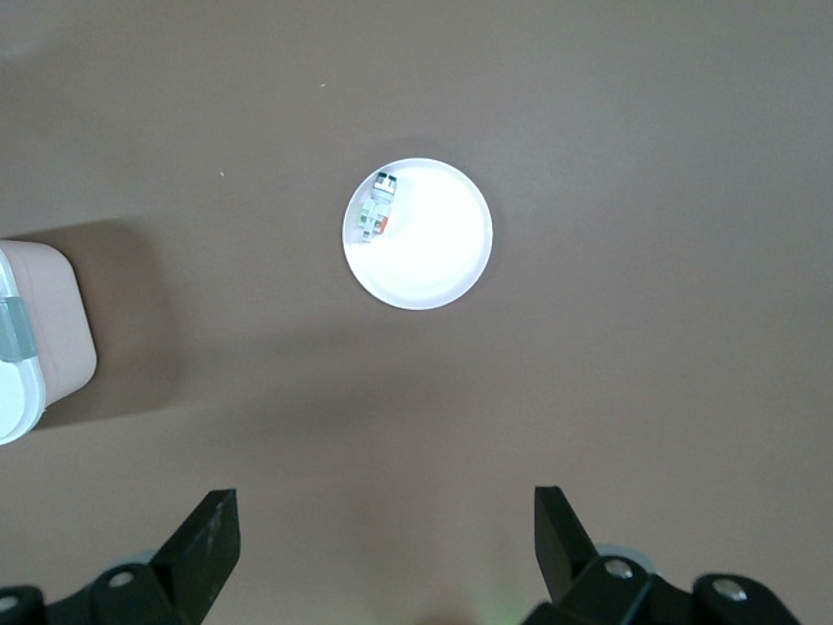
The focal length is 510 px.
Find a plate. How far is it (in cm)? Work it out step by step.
Pixel: (430, 257)
Endpoints: (417, 158), (417, 309)
Span in the image = 309 - 158 = 151 px
Physical span ≈ 18.5 cm
Distance = focal length · physical span / span in the image = 510 · 18.5 / 151 = 62.5 cm
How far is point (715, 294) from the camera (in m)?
0.634
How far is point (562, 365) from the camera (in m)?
0.654
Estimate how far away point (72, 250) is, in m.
0.649
